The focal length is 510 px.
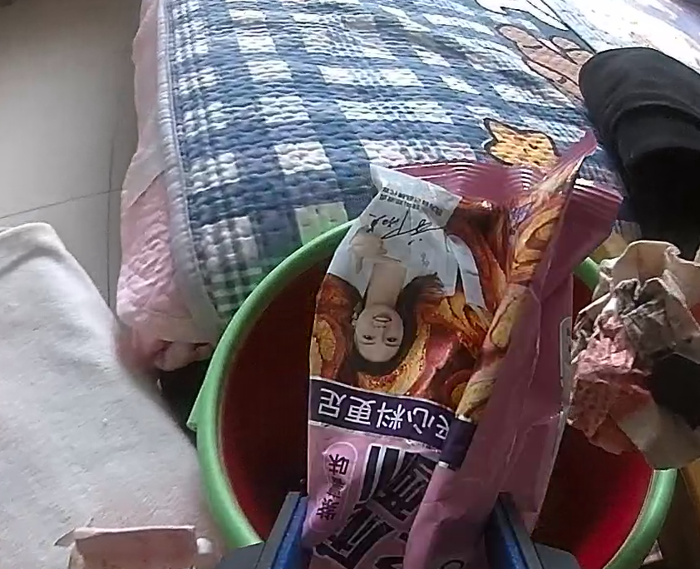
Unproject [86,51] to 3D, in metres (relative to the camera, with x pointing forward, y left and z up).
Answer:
(1.251, 0.774, 0.715)

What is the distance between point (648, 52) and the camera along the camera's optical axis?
45.5 cm

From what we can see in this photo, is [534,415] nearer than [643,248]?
Yes

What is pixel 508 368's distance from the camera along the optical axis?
0.100m

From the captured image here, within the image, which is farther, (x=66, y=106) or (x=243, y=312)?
(x=66, y=106)

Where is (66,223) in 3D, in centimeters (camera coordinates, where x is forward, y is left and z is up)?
(90.2, 56.1, 14.4)

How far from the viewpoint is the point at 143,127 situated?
42.2cm

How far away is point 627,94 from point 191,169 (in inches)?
15.58

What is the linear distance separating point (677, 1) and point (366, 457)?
1789 mm

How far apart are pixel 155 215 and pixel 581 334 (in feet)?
0.928

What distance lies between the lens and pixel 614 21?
807 mm

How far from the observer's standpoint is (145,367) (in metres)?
0.307

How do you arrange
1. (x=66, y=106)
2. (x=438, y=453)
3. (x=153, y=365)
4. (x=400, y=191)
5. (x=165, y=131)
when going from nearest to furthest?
(x=438, y=453) < (x=400, y=191) < (x=153, y=365) < (x=165, y=131) < (x=66, y=106)

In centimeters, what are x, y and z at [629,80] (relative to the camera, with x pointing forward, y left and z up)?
(43.2, -26.9, 22.0)

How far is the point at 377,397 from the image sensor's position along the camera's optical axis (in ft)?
0.351

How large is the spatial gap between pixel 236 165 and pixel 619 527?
31.4 centimetres

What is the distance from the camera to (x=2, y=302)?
30.2 centimetres

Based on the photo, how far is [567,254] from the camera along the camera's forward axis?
11.1 cm

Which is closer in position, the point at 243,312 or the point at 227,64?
the point at 243,312

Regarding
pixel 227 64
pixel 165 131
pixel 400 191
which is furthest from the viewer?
pixel 227 64

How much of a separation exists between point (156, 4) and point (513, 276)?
642mm

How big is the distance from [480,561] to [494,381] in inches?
1.64

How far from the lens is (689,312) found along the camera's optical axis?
5.67 inches
